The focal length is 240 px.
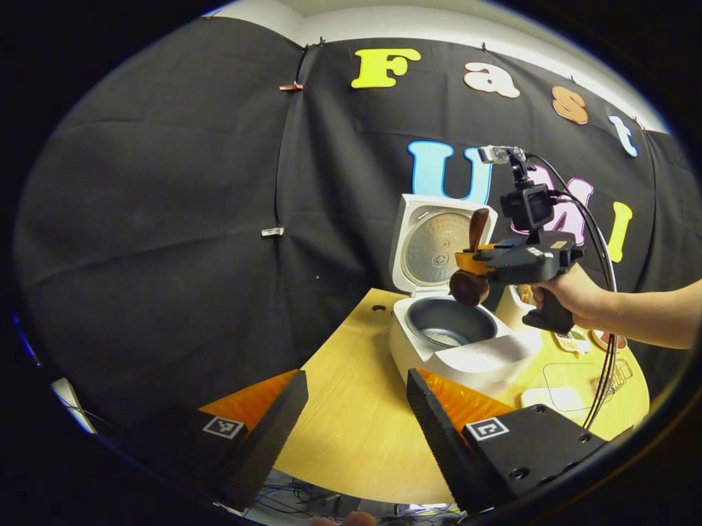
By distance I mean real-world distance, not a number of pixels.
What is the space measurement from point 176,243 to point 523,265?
755mm

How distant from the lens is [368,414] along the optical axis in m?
0.345

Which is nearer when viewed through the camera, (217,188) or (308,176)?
(217,188)

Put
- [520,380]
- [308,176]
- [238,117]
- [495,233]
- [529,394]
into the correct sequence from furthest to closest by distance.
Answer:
[308,176], [495,233], [238,117], [520,380], [529,394]

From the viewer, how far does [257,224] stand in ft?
2.681

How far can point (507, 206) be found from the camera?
0.874ft

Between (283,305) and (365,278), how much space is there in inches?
15.57

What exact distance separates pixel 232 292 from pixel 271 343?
0.384 m

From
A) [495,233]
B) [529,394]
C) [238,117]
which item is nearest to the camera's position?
[529,394]

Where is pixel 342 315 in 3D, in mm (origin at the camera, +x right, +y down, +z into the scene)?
(-39, 274, 1039)

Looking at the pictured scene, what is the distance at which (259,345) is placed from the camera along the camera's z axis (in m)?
0.901

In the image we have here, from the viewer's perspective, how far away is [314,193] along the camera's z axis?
892 millimetres

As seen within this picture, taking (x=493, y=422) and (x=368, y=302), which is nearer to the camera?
(x=493, y=422)

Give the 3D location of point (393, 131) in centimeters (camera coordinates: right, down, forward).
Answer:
(15.3, -55.2, 72.8)

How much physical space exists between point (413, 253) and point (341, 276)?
1.716ft

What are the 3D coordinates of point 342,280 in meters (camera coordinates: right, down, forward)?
(-0.036, 0.085, 0.980)

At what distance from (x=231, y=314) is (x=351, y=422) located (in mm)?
617

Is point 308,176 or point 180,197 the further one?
point 308,176

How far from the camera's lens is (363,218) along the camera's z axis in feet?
2.829

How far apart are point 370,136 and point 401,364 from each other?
0.845 m

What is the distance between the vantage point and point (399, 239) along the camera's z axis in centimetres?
46.7

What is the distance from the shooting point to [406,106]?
0.675 meters

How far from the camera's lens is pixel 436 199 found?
0.422 metres
